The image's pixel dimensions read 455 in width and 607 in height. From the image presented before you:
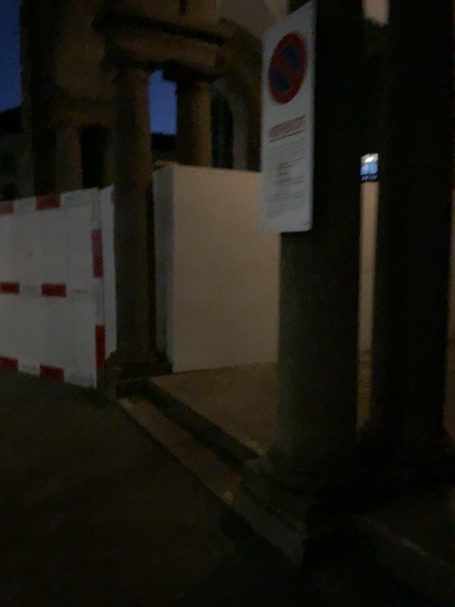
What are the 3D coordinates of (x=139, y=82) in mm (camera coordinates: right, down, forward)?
(-853, -2103, 4969)

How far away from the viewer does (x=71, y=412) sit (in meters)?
4.58

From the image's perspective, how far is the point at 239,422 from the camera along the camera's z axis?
3787mm

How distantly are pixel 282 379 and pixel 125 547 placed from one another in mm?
1145

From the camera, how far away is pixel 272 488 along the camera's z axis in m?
2.58

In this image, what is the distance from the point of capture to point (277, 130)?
2484mm

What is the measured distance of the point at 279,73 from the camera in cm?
243

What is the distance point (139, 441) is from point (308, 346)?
1975 mm

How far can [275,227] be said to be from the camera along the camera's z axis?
2.50 meters

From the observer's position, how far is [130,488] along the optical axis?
313 centimetres

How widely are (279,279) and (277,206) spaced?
37cm

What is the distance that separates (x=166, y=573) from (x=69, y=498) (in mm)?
997

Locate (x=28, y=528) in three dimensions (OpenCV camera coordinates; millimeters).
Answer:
(-1061, 1242, 2705)

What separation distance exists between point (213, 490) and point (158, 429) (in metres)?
1.14

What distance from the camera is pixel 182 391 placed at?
15.4 feet

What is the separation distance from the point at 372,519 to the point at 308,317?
3.31 feet

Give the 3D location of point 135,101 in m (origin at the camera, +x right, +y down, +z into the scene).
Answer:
(-0.89, -1.90, 4.93)

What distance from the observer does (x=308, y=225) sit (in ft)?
7.81
